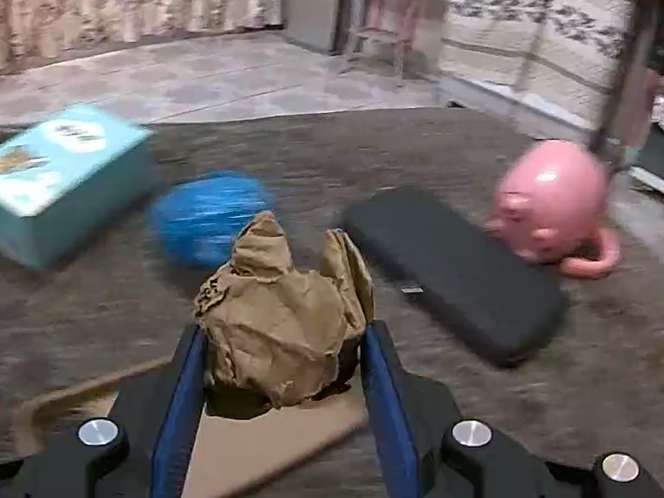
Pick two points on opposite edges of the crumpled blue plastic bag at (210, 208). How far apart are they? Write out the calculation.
Real size ≈ 6.8 cm
Opposite edges: (164, 259), (243, 173)
Size in the image = √((243 − 164)² + (259 − 173)²) = 117 px
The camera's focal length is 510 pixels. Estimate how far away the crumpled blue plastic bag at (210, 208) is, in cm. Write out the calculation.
Distance = focal length × real size / size in the image = 510 × 6.8 / 117 = 29.6 cm
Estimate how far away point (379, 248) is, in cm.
31.3
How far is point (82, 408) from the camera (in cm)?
20.4
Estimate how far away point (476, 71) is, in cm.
199.4
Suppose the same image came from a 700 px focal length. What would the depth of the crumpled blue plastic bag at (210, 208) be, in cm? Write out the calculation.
Distance = focal length × real size / size in the image = 700 × 6.8 / 117 = 40.7 cm
